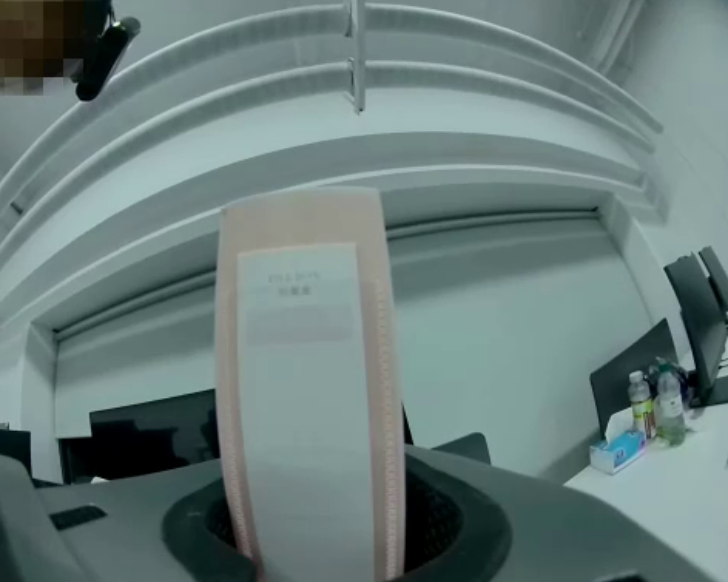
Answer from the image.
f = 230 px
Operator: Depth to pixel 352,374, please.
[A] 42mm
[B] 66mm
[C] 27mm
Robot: B
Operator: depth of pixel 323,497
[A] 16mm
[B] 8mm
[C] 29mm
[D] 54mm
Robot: D
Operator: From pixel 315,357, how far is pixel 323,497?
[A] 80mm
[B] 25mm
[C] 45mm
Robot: C
